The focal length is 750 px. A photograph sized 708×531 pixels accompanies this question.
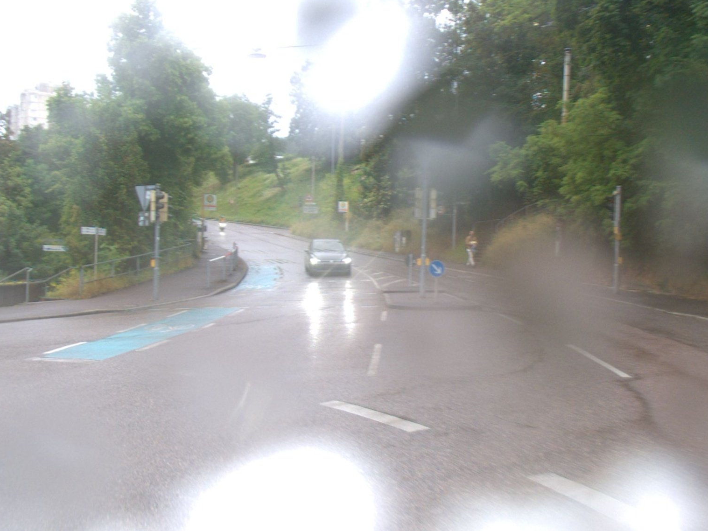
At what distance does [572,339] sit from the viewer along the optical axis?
41.4ft

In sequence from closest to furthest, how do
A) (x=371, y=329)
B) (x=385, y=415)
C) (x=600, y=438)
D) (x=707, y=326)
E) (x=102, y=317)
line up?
(x=600, y=438) → (x=385, y=415) → (x=371, y=329) → (x=707, y=326) → (x=102, y=317)

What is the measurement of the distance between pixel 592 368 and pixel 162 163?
90.9ft

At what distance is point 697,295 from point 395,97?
2566 centimetres

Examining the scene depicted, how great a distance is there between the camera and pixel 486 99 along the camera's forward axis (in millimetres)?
43243

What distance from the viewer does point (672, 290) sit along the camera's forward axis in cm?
2269

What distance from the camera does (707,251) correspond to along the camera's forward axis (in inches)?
878

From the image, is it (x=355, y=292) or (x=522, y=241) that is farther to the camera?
(x=522, y=241)

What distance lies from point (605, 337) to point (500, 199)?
3381 centimetres

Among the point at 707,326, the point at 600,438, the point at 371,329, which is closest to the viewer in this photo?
the point at 600,438

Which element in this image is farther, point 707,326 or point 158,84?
point 158,84

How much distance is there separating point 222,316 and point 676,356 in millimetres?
10067

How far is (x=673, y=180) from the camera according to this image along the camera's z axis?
20821 mm

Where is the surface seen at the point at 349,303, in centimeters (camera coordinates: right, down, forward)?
(-11, 98, 2015)

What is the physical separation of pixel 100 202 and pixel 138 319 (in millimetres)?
11635

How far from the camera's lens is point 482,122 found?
41.8m

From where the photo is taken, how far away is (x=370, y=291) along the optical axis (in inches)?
938

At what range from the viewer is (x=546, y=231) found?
35353mm

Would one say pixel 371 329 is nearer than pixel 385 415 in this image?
No

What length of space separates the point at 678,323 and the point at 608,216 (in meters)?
12.6

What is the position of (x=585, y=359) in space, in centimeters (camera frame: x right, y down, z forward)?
(327, 127, 1058)

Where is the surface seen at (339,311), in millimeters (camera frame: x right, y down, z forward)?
(-344, 1035, 17789)

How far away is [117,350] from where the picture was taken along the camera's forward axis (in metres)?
12.0
